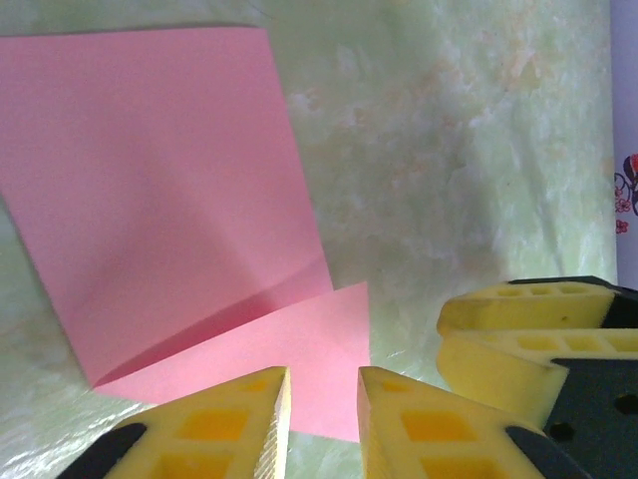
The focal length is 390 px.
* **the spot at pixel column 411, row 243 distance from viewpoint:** 22.3 centimeters
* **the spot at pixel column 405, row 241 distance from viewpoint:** 21.9 centimeters
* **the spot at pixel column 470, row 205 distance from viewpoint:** 26.7 centimeters
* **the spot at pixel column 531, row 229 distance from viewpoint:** 34.2 centimeters
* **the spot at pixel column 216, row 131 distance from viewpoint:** 14.2 centimeters
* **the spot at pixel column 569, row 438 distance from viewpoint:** 10.5 centimeters
